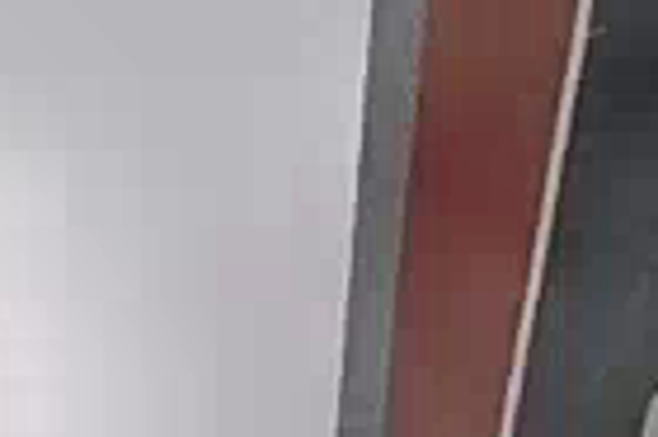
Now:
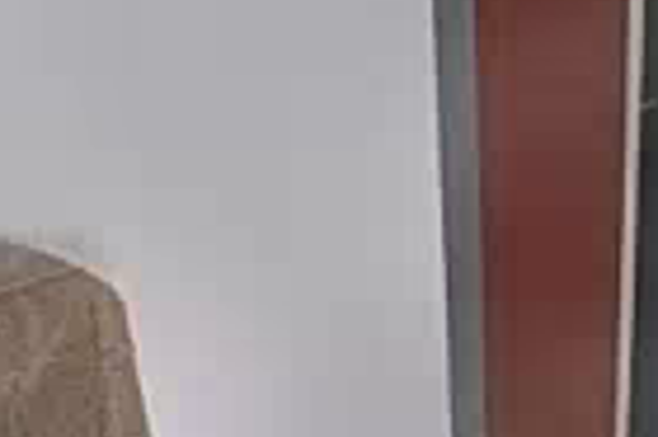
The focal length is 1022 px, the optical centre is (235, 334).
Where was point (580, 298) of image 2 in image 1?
[500, 219]
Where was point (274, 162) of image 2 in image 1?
[198, 81]
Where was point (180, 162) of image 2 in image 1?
[102, 74]
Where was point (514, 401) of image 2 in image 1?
[423, 312]
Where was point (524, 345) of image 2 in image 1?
[439, 259]
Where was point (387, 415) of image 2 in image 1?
[283, 336]
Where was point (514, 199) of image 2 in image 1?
[450, 114]
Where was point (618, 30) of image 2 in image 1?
out of view
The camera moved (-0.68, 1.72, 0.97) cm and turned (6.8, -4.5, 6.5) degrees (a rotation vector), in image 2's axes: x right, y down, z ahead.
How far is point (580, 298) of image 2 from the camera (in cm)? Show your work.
In image 1: (500, 219)
Lens distortion: small
With the camera's turn undone = (500, 219) rotated by (-6.8, 4.5, -6.5) degrees = (577, 305)
Disparity in y = 305 - 298 = 7 px, too small to triangulate
Depth ≈ 276.9 cm
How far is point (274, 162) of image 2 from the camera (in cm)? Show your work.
In image 1: (198, 81)
Lens distortion: small
With the camera's turn undone = (198, 81) rotated by (-6.8, 4.5, -6.5) degrees = (257, 208)
Disparity in y = 208 - 162 = 46 px
Pixels from centre = 208 - 334 = -126 px
Depth = (focal length · move down - pixels from centre · move ahead) / disparity = (1022 · 1.72 - (-126) · 0.97) / 46 = (1757.84 - (-122.22)) / 46 = 1880.06 / 46 = 40.9 cm
